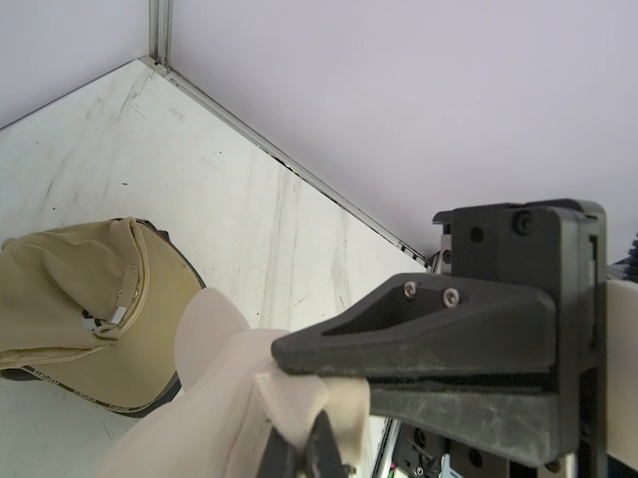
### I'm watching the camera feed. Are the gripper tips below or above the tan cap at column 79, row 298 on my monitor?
The gripper tips appear below the tan cap at column 79, row 298 in the image.

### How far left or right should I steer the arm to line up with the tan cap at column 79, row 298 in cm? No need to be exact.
About 26 cm left, I think.

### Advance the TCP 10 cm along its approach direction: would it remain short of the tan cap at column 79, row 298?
Yes.

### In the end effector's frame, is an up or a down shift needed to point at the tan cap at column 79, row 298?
Go down.

